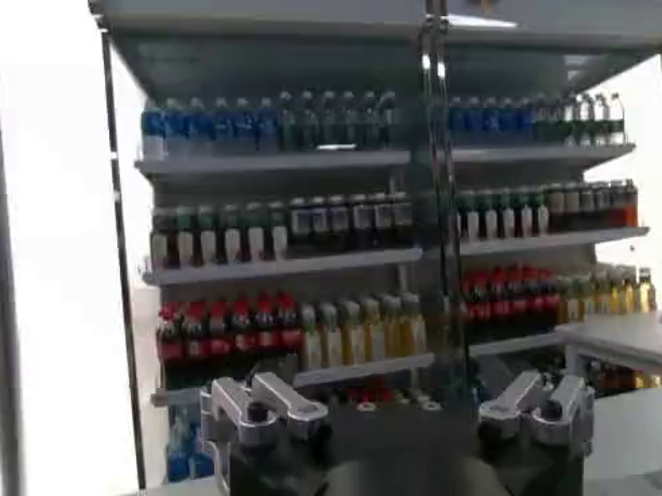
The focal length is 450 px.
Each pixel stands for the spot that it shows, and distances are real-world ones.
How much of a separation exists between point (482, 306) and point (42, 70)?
1.98m

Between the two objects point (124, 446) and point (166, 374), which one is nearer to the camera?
point (166, 374)

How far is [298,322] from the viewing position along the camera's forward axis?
145.7 cm

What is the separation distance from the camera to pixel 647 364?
1.08 m

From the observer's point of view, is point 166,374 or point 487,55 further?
point 487,55

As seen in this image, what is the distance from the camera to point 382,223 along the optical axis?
5.021 ft

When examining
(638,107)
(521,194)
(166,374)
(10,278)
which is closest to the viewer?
(166,374)

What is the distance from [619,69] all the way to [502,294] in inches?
45.56

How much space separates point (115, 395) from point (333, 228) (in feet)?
3.93

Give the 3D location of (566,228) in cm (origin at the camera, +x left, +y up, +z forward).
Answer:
(-92.0, 7.6, 166.7)

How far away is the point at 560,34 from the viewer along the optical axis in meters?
1.61

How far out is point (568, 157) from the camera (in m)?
1.68

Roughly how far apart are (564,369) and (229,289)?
50.34 inches

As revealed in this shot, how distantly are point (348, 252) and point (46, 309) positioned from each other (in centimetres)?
129.3

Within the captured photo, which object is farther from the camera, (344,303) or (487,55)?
(487,55)

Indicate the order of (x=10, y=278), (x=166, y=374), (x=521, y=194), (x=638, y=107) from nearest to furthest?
(x=166, y=374) → (x=521, y=194) → (x=10, y=278) → (x=638, y=107)

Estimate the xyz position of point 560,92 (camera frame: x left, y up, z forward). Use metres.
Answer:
(-1.077, 0.732, 2.014)

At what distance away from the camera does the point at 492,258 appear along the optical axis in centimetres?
187.1

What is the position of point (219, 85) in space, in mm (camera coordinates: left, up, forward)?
(416, 609, 1707)

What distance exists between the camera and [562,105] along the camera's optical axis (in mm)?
1741

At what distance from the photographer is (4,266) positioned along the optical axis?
6.074 feet

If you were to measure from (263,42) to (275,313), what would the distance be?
86.6 centimetres

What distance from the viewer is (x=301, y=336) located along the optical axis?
143.3cm
